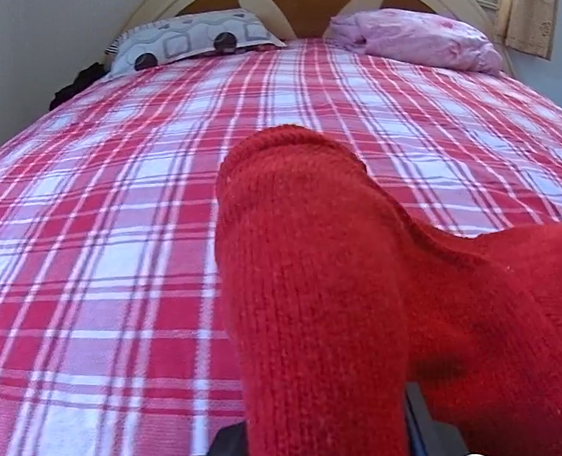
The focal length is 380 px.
Find the real distance, not the image one, between point (342, 19) and point (328, 225).
[A] 147.1 cm [B] 40.0 cm [C] 76.7 cm
Answer:
[A] 147.1 cm
camera distance: point (364, 73) less than point (151, 433)?
[A] Yes [B] No
Answer:
[B] No
between point (516, 99) and point (139, 74) which is further from camera
[A] point (516, 99) [B] point (139, 74)
Answer:
[B] point (139, 74)
Point (342, 19) is less than 210 cm from camera, true?
[A] Yes [B] No
Answer:
[A] Yes
